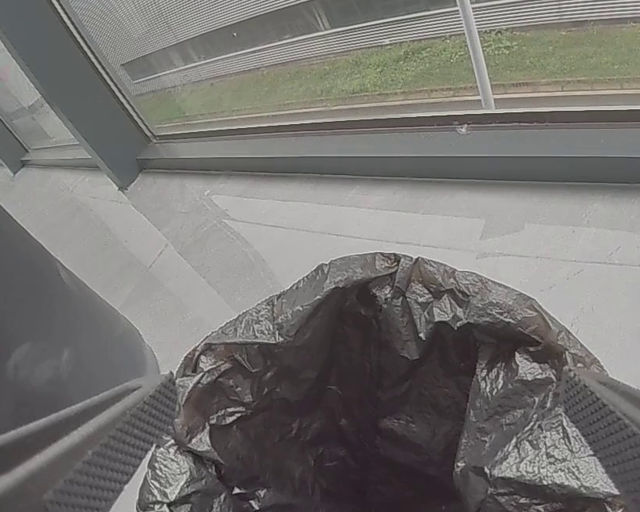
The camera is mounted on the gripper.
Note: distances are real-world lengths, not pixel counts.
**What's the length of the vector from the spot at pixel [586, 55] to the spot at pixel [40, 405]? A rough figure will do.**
754 millimetres

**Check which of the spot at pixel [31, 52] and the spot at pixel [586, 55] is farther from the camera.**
The spot at pixel [31, 52]

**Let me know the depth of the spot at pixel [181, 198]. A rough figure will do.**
914 millimetres

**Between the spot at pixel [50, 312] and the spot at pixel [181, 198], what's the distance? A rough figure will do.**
521 millimetres

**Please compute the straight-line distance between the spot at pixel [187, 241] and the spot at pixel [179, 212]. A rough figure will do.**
121 millimetres

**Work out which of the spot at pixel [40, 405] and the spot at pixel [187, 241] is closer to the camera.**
The spot at pixel [40, 405]

